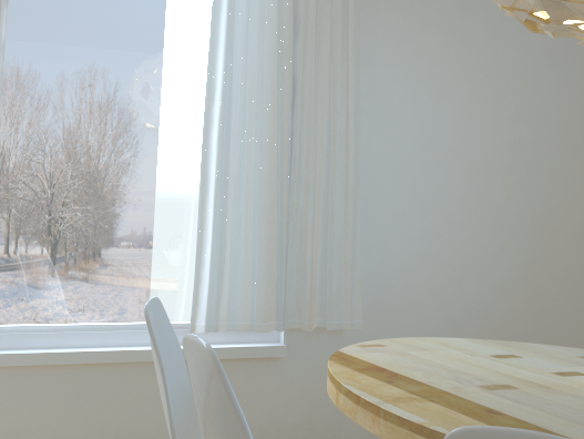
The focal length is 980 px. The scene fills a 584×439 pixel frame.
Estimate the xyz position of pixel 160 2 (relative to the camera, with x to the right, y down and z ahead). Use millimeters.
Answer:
(-596, -975, 4409)

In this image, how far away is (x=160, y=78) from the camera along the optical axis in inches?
174

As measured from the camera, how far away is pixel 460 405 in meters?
2.23

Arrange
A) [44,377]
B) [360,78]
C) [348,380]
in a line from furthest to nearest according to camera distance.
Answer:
[360,78]
[44,377]
[348,380]

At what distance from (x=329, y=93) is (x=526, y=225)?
1275 mm

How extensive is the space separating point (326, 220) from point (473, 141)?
914mm

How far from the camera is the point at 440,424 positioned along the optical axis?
2.03 m

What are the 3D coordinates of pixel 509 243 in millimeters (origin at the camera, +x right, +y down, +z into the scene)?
(1094, 123, 4925)

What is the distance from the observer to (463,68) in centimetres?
482

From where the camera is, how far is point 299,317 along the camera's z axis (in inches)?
176

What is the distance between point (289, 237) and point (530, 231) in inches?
52.3

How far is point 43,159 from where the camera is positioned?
427cm

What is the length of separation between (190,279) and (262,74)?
0.97 meters

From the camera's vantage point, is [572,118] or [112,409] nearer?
[112,409]

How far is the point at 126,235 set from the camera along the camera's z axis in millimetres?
4391

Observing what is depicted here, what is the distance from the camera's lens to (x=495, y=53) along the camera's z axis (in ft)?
16.0

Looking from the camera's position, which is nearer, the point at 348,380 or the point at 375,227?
the point at 348,380

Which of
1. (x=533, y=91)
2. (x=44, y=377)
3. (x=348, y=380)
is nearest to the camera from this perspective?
(x=348, y=380)

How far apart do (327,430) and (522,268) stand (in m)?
1.27

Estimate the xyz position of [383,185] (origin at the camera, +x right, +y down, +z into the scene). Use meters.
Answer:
(0.44, -0.16, 4.69)

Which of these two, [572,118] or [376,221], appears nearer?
[376,221]

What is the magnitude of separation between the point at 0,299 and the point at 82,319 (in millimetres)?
343

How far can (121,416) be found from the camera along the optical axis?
14.2ft
